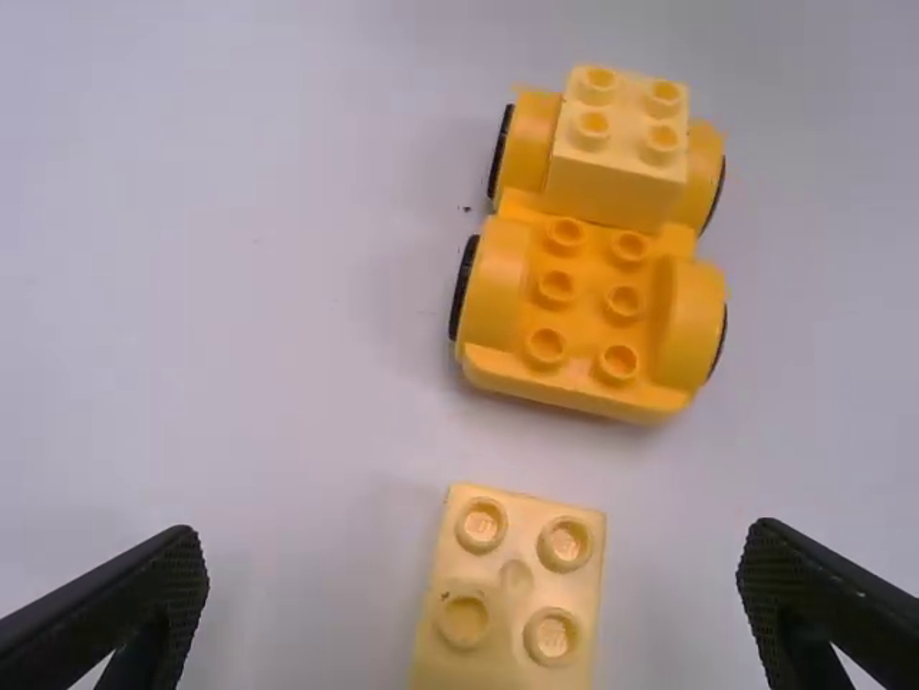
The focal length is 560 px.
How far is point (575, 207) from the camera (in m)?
0.14
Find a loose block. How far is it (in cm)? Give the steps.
Pixel: (514, 577)
Edges: (427, 585), (599, 600)
Size in pixels = √((599 − 427)² + (600 − 585)²) = 173 px
Real size ≈ 3.2 cm
Distance from the camera = focal length × real size ÷ size in pixels = 560 × 3.2 ÷ 173 = 10.4 cm
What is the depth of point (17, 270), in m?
0.15
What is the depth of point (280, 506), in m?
0.13
